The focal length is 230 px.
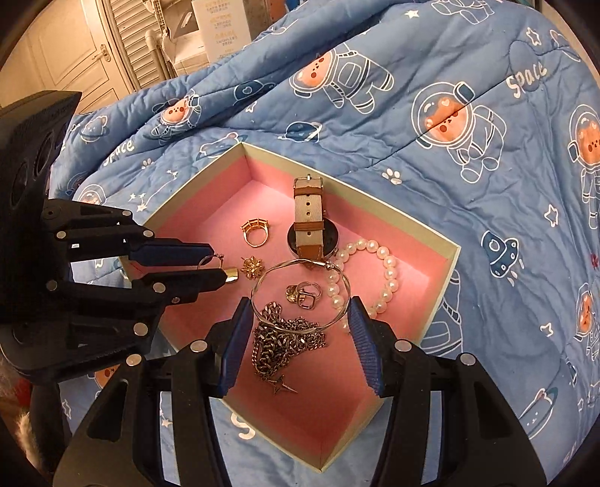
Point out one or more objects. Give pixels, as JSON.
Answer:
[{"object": "silver bangle", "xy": [300, 296]}]

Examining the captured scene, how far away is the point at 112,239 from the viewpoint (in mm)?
108

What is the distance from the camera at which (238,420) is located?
11.8 centimetres

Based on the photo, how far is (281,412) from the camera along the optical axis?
0.394ft

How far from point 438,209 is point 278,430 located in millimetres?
215

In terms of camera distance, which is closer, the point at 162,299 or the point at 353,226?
the point at 162,299

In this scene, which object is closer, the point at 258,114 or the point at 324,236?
the point at 324,236

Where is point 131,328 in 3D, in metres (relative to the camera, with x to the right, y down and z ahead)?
(-0.074, 0.038, 0.076)

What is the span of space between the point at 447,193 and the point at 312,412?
0.219 m

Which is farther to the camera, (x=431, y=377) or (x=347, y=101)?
(x=347, y=101)

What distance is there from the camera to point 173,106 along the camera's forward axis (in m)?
0.250

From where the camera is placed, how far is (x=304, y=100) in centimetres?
22.2

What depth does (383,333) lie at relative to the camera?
0.283 feet

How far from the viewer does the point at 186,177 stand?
0.238 metres

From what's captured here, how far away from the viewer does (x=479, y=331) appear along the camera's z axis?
0.127 metres

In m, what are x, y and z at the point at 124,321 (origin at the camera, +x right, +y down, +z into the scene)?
(-0.078, 0.036, 0.076)

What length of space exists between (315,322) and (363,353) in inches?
2.60

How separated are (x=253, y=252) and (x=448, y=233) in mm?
170
